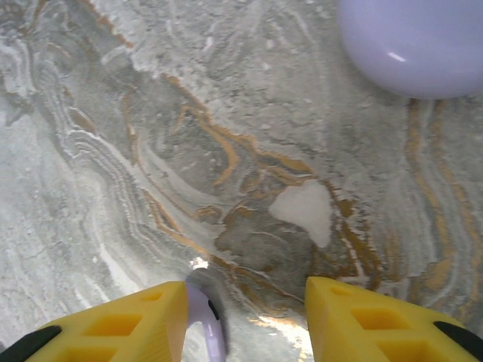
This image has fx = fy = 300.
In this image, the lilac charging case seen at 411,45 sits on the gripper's right.
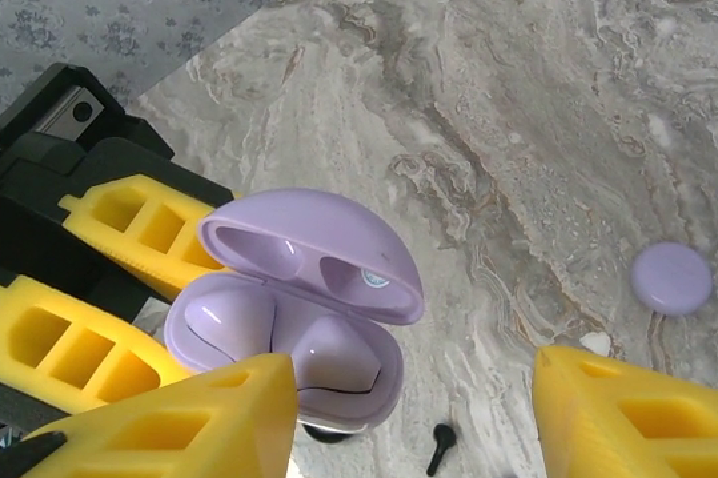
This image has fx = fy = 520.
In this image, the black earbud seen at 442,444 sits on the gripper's right.
